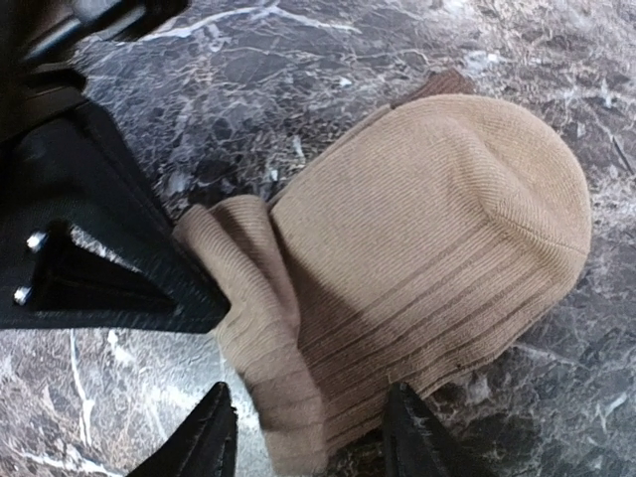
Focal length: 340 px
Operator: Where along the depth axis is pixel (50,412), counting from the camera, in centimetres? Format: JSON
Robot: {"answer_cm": 14.0}
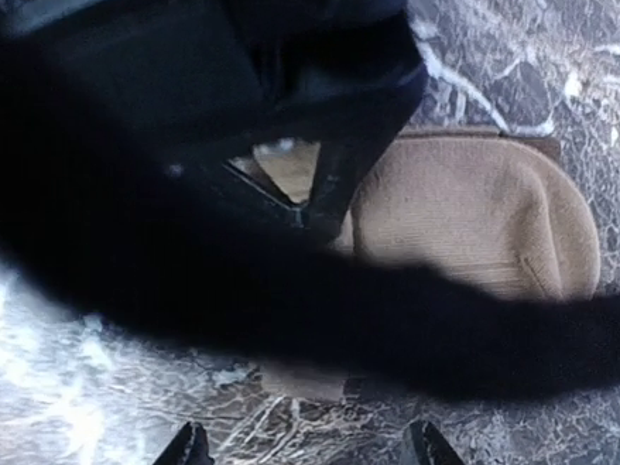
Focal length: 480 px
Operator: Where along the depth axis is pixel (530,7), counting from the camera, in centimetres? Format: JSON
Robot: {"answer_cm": 18.8}
